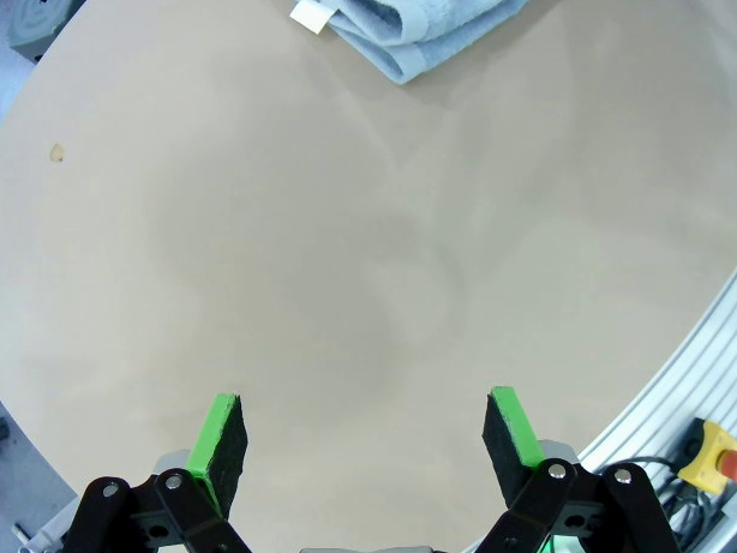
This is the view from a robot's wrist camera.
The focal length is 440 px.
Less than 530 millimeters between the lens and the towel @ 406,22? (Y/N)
Y.
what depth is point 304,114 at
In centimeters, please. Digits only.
29
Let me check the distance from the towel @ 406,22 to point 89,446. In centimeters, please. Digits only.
44
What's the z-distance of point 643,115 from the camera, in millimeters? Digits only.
280
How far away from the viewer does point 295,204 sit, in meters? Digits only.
0.30
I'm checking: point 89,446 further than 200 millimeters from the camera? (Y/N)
Y.
